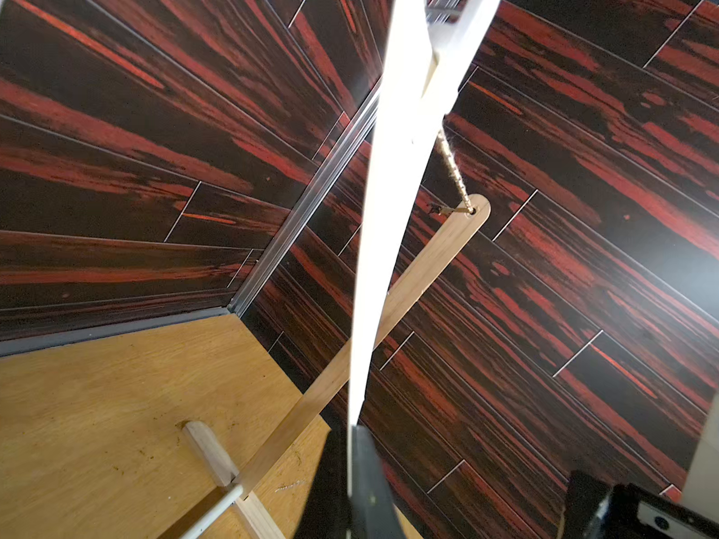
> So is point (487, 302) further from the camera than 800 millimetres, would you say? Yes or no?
no
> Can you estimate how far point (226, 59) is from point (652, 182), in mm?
643
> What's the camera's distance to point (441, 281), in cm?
59.9
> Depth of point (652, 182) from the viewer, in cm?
50.8
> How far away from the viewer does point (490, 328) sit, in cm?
57.7
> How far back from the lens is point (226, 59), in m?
0.335
